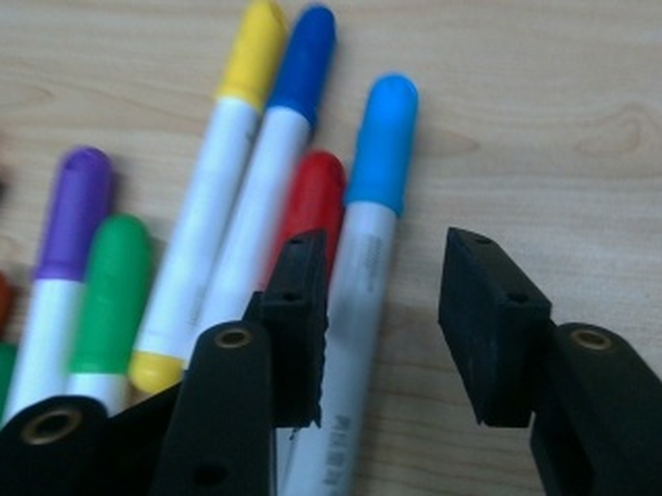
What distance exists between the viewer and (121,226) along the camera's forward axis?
0.440 ft

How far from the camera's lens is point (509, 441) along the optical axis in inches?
4.34

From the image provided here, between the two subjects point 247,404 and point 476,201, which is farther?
point 476,201

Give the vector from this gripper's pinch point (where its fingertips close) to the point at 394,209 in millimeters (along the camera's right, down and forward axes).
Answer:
(6, -17, 14)

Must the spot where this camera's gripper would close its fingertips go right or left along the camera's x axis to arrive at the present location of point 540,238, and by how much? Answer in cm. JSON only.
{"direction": "right", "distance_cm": 4.9}

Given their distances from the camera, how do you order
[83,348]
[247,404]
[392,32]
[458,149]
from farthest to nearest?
[392,32], [458,149], [83,348], [247,404]

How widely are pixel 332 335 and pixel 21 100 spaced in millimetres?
163

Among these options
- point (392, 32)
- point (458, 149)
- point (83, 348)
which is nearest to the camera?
point (83, 348)

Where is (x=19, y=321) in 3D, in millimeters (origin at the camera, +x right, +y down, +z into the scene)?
(-99, 23, 144)

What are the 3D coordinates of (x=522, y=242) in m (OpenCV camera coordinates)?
(0.055, -0.001, 0.128)

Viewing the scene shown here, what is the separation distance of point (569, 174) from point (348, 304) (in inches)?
3.10

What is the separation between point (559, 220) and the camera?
12.9 centimetres

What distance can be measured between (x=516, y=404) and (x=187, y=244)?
0.308 ft

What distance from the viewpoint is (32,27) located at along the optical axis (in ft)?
0.643

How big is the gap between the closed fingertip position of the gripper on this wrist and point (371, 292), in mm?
8

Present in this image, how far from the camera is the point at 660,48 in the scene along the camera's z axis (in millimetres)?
144

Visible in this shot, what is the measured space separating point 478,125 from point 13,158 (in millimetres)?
169

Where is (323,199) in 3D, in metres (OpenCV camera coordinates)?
(-0.002, -0.014, 0.128)

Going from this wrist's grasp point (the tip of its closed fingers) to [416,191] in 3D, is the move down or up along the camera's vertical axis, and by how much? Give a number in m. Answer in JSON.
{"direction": "up", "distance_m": 0.024}

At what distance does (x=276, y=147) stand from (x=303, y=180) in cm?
1.4

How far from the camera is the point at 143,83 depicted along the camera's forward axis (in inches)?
6.83

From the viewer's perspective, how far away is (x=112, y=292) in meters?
0.126

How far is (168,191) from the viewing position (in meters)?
0.153

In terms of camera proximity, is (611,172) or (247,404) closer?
(247,404)

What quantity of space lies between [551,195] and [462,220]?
0.027 metres

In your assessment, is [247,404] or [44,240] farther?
[44,240]

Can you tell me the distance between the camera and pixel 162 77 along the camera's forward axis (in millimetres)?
173
